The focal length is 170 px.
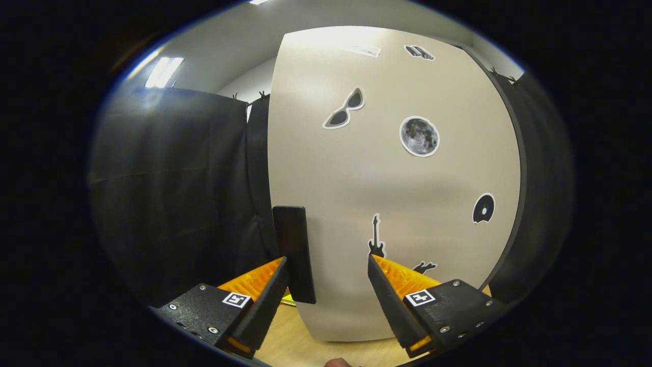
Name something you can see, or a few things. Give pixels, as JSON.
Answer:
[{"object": "shoe cabinet door", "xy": [392, 178]}, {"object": "wooden floor", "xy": [300, 346]}, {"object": "dark handle", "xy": [294, 254]}]

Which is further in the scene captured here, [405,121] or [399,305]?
[405,121]

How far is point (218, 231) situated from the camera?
61.2 cm

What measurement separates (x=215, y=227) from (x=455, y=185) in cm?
81.9

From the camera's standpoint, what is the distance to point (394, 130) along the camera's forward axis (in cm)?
14.9

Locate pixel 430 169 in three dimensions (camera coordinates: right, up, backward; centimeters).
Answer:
(9.9, 2.3, -14.3)

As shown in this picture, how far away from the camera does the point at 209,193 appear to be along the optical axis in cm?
59.4

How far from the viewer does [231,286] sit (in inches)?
3.36

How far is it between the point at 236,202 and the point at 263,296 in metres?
0.755

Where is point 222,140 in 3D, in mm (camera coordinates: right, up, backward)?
(-530, 278, -665)

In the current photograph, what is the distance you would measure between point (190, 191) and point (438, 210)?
789 mm

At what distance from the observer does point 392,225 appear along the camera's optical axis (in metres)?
0.154

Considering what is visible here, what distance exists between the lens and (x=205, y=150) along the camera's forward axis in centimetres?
57.5

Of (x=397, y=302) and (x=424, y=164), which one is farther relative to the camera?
(x=424, y=164)

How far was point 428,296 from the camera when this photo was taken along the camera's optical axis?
6.7 centimetres

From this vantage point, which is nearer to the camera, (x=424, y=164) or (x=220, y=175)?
(x=424, y=164)

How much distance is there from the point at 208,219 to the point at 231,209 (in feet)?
0.428

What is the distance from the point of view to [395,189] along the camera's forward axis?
0.501ft
